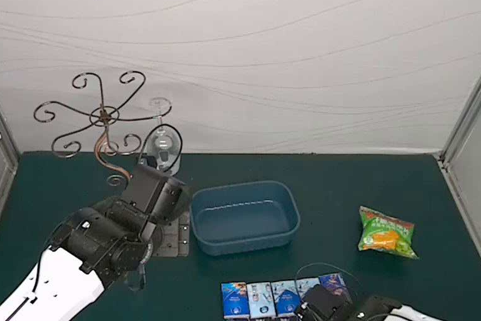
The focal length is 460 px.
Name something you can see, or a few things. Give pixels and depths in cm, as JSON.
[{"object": "teal storage box", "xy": [235, 218], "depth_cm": 110.5}, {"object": "dark blue tissue pack", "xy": [234, 295], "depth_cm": 94.4}, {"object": "copper glass rack stand", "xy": [108, 114], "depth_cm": 86.8}, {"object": "green snack bag", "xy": [385, 234], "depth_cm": 101.3}]
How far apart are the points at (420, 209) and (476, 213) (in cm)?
15.9
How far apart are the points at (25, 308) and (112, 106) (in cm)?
51.8
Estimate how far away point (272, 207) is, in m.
1.14
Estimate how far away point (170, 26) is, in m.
0.98
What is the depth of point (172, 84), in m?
1.10
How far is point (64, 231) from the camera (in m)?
0.53
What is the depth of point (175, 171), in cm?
98.2
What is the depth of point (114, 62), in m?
1.05
